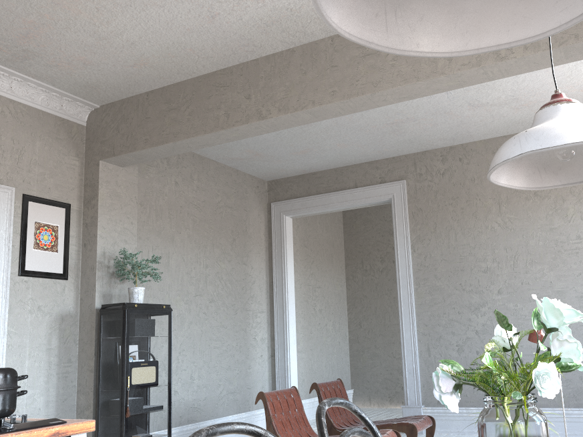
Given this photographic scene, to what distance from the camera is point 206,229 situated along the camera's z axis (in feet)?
22.9

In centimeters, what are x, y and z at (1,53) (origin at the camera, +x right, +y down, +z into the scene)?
(-216, -123, 462)

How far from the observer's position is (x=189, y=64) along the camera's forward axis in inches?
190

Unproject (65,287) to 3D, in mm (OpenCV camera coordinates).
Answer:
(-1937, 592, 5226)

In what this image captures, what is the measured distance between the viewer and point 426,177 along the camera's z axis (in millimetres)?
7051

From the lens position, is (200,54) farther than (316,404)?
No

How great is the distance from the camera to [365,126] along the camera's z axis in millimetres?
6266

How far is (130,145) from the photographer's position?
5320 millimetres

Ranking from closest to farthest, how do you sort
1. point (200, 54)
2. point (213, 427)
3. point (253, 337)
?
point (213, 427) < point (200, 54) < point (253, 337)

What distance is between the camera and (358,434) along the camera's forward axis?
1.60 metres

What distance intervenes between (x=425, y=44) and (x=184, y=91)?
14.7 feet

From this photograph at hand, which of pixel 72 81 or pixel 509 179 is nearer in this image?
pixel 509 179

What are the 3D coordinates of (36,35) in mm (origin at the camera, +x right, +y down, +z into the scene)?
(-1801, -1300, 4366)

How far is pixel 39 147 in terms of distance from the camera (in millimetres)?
5213

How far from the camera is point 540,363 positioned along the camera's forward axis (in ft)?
3.37

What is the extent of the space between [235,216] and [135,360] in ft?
9.43

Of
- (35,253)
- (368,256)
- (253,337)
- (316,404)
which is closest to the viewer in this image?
(35,253)

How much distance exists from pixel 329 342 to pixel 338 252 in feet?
5.07

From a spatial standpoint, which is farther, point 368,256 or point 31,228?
point 368,256

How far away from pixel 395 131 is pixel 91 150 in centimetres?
309

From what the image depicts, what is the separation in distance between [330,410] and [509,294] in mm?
2463

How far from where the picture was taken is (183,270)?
655 centimetres

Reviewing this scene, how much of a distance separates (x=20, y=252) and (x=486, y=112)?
4493 mm
